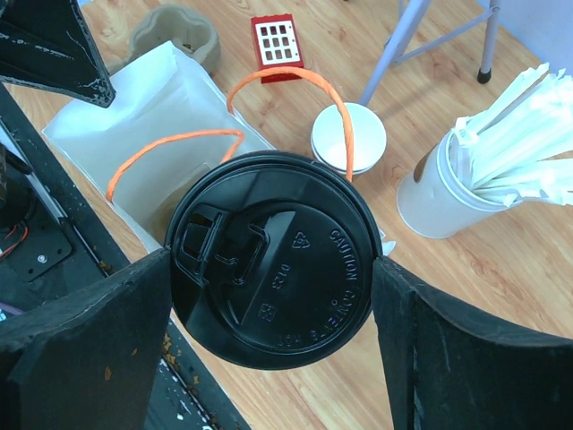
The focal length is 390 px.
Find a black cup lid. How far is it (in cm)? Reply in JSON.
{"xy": [273, 239], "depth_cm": 14.3}
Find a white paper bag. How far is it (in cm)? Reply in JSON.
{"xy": [168, 103], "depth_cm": 29.9}
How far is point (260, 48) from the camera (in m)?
0.563
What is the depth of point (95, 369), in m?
0.087
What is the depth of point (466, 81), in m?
0.613
